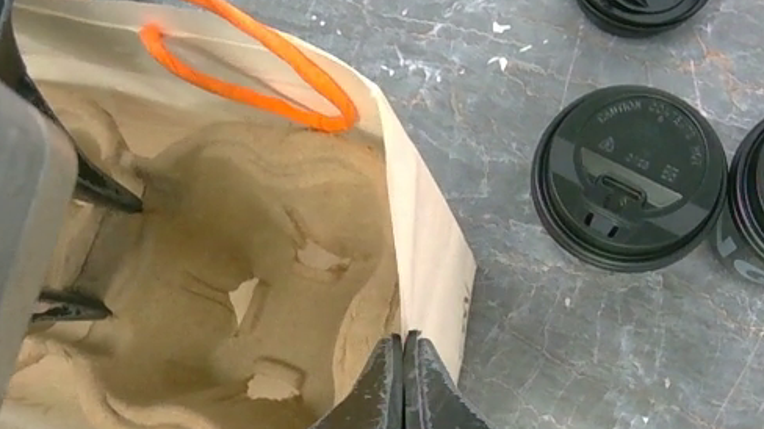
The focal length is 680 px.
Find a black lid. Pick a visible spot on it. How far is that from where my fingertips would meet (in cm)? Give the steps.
Where the fingertips would meet: pixel (405, 352), depth ≈ 15.0 cm
Black lid: pixel (630, 155), depth ≈ 31.1 cm
Ahead = object depth − fingertip depth = 31.1 − 15.0 = 16.1 cm
Right of the fingertips ≈ 10.2 cm
Down from the fingertips ≈ -7.2 cm
Distance = √(ahead² + right² + down²) = √(16.1² + 10.2² + (-7.2)²) = 20.4 cm
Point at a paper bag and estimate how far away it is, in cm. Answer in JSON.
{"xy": [290, 257], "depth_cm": 22.9}
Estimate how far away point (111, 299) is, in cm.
21.3
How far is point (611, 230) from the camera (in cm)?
30.4
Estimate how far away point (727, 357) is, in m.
0.388
